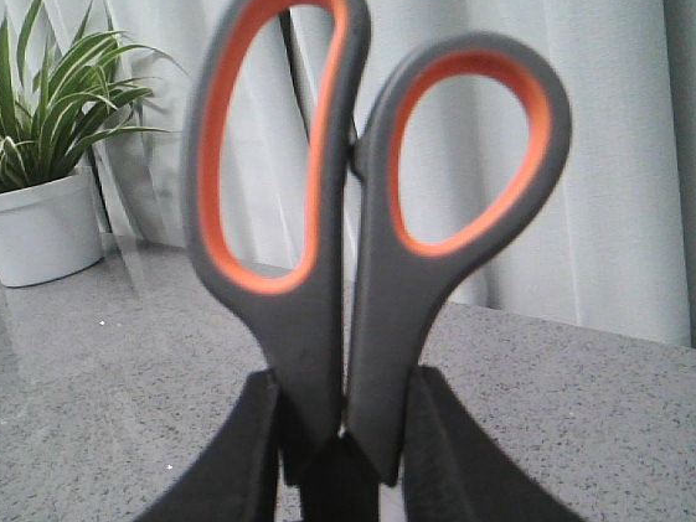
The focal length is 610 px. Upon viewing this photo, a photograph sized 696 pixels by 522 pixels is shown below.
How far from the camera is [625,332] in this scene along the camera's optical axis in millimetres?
433

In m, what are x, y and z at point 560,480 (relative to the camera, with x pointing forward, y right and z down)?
(0.306, 0.105, 0.109)

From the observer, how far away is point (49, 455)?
16.06 inches

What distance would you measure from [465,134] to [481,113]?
2.1 cm

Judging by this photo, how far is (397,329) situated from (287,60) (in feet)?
1.815

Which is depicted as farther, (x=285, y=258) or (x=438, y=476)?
(x=285, y=258)

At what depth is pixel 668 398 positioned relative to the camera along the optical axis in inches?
14.05

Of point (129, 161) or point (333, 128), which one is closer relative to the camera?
point (333, 128)

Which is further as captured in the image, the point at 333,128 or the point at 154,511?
the point at 333,128

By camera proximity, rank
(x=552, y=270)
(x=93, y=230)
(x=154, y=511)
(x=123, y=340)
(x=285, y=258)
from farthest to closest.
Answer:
(x=93, y=230) → (x=285, y=258) → (x=123, y=340) → (x=552, y=270) → (x=154, y=511)

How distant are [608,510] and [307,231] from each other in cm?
24.7

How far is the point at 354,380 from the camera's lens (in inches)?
4.17

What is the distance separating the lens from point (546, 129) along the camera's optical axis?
109 millimetres

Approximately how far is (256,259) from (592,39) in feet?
1.660

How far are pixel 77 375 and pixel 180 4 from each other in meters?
0.400

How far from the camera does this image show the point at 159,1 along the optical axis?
670 millimetres

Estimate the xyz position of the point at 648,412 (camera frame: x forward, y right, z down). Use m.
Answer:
(0.348, 0.170, 0.085)

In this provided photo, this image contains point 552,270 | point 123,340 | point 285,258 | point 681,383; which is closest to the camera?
point 681,383

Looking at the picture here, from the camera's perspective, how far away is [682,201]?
401mm

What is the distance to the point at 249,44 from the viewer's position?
0.107 metres

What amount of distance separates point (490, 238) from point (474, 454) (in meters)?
0.039

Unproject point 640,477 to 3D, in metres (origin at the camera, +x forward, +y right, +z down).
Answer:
(0.299, 0.142, 0.105)

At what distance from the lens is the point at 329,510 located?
110 millimetres
